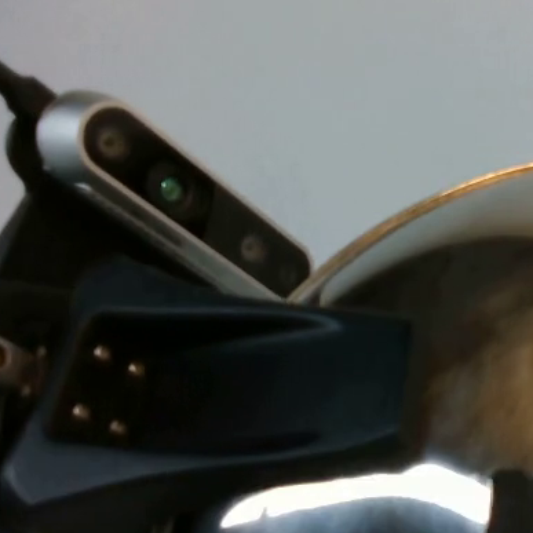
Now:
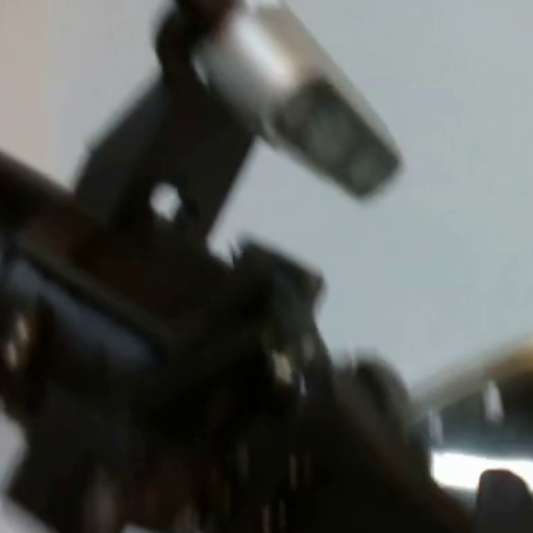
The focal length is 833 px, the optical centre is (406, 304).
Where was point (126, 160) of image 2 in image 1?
moved
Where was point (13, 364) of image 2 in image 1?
moved
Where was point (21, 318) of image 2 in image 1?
moved
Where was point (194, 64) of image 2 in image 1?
moved
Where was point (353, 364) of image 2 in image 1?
moved
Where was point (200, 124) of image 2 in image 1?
moved
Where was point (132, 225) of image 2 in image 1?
moved
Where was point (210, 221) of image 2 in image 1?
moved
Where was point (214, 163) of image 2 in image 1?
moved
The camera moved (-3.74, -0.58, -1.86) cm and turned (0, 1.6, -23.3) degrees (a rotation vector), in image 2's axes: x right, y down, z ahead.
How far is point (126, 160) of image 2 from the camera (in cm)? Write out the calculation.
In image 1: it moved, so can't triangulate
Depth by eye ≈ 19.9 cm
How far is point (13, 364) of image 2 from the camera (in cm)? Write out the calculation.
In image 1: it moved, so can't triangulate
Depth by eye ≈ 16.6 cm
